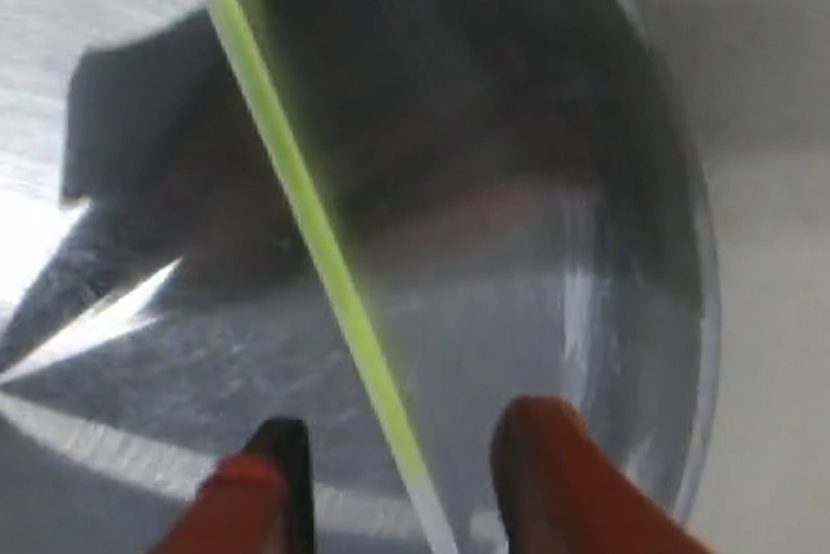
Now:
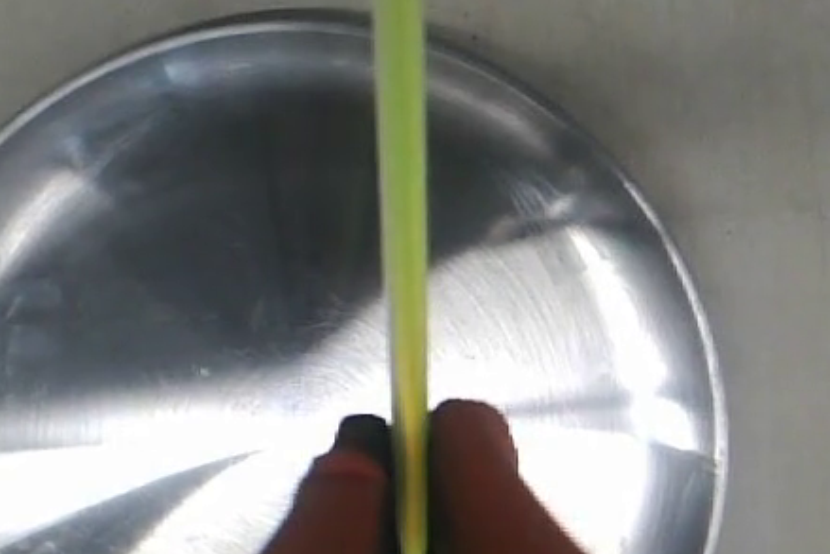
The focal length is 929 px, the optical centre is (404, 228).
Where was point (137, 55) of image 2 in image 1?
out of view
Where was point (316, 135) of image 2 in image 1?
out of view
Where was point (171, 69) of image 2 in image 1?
out of view
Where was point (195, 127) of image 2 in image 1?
out of view
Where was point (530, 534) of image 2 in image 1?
on the gripper
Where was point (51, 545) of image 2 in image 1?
out of view
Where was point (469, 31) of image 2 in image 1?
out of view
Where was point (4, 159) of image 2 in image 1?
out of view
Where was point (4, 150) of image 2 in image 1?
out of view
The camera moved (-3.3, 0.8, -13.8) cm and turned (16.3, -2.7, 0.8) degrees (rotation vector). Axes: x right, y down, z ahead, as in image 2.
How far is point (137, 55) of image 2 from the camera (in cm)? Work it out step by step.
In image 1: out of view, so can't triangulate
Depth by eye ~ 28.1 cm
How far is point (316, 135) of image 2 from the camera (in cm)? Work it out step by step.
In image 1: out of view, so can't triangulate
Depth by eye ~ 29.0 cm
